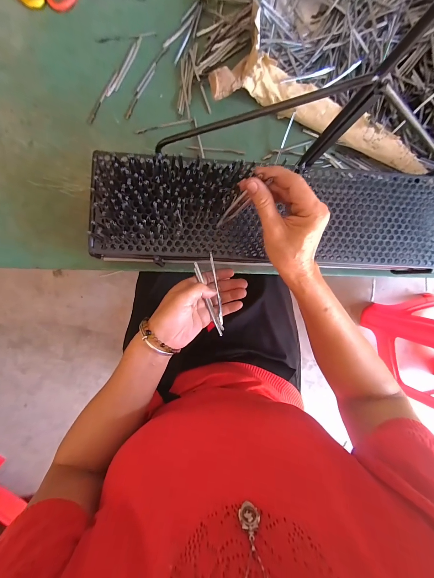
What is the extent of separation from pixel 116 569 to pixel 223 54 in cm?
66.7

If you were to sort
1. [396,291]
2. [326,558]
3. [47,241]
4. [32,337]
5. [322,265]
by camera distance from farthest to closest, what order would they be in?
[396,291] > [32,337] > [322,265] > [47,241] > [326,558]

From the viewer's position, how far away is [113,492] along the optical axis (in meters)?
0.23

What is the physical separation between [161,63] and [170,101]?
0.211 feet

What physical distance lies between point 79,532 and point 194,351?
11.03 inches

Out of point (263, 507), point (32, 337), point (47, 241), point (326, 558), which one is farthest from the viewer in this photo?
point (32, 337)

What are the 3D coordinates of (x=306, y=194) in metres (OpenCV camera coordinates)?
(0.087, -0.092, 0.230)

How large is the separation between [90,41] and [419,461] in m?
0.72

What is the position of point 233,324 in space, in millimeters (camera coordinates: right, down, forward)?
(34, 72, 483)

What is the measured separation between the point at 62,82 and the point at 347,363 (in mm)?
622

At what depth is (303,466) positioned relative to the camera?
0.23 meters

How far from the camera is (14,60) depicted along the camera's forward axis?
38.9 cm

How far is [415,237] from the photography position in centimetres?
44.8

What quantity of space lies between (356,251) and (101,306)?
952 millimetres

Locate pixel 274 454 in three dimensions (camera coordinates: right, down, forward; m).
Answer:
(0.060, 0.170, 0.243)

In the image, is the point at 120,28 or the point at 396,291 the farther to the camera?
the point at 396,291

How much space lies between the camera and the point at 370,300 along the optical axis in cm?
110.8

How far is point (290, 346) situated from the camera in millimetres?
473

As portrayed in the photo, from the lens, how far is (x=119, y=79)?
40.5cm

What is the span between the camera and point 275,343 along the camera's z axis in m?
0.47

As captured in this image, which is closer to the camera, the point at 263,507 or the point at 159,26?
the point at 263,507

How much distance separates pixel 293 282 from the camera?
280 millimetres

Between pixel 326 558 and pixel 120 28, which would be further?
pixel 120 28
